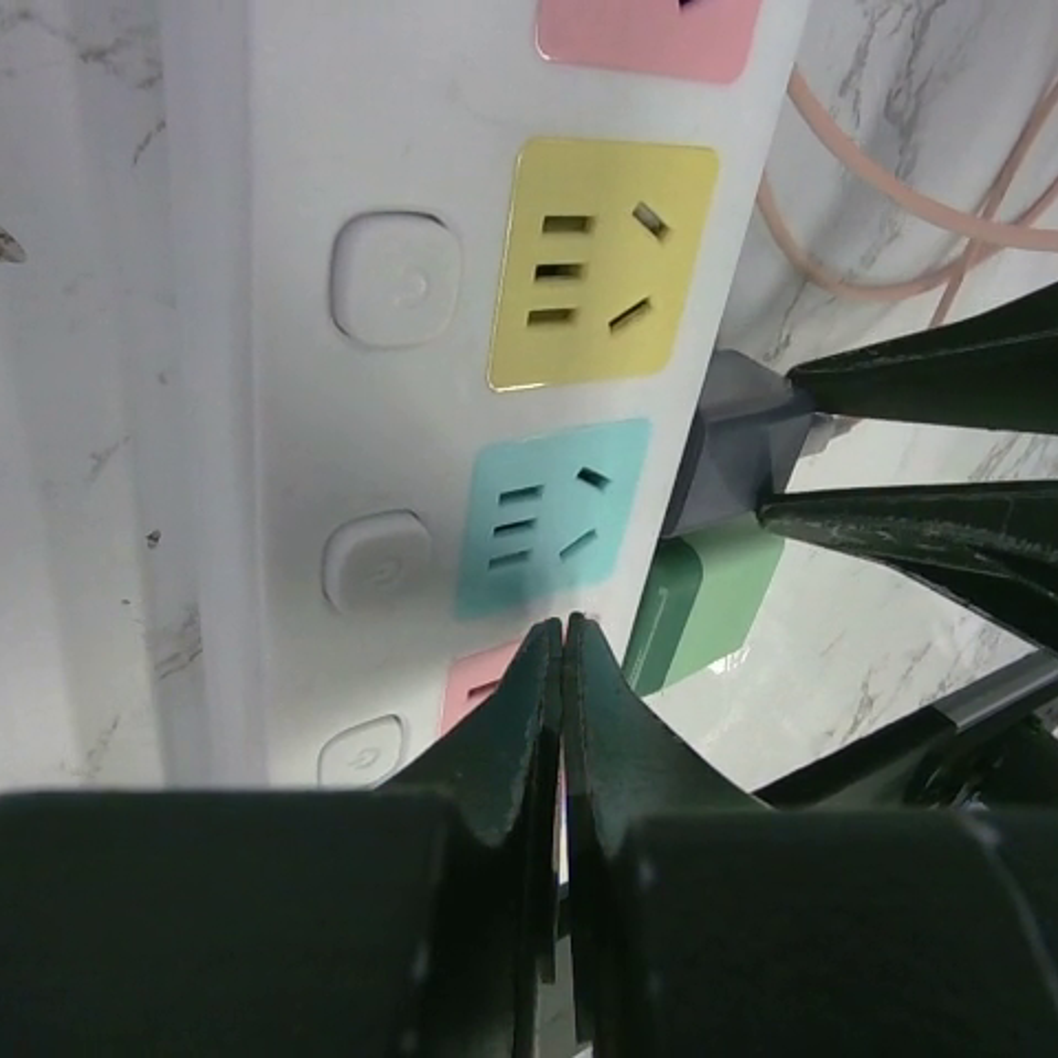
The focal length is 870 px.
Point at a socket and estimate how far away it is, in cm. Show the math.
Position in the image: (607, 214)
Endpoints: (586, 380), (620, 144)
Span in pixels = sqrt((620 - 586)^2 + (380 - 144)^2) = 238 px
Real span ≈ 3.3 cm
Depth = focal length * real span / span in pixels = 870 * 3.3 / 238 = 12.1 cm
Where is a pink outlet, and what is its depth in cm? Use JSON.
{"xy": [671, 38], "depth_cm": 10.5}
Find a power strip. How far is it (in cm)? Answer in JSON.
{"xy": [459, 219], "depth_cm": 10.2}
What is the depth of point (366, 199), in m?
0.095
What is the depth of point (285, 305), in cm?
9.6
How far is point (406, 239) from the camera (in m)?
0.100
